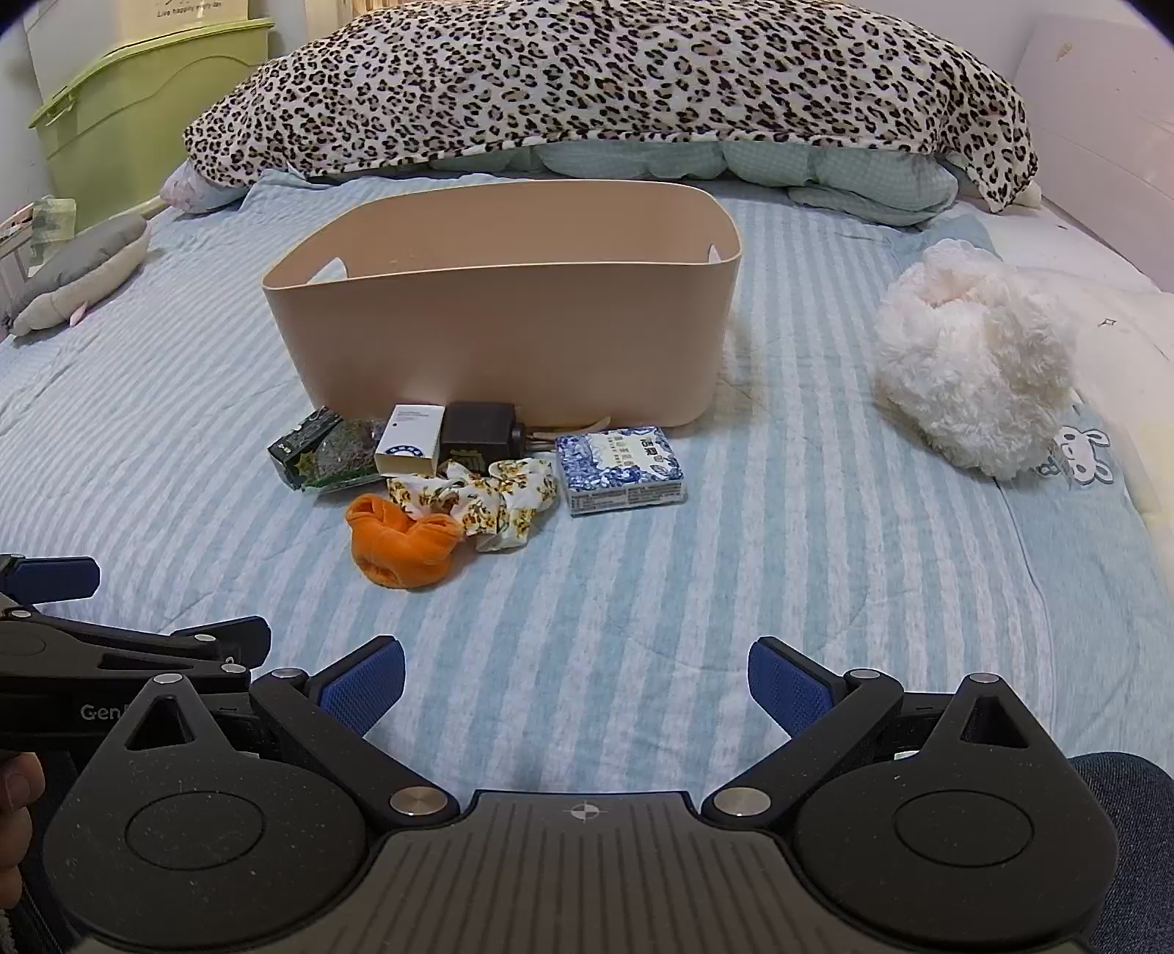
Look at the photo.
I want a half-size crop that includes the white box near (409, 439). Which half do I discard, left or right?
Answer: right
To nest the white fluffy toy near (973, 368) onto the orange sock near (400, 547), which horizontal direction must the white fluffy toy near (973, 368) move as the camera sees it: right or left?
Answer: left
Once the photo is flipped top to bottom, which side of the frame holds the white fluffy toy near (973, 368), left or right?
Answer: right
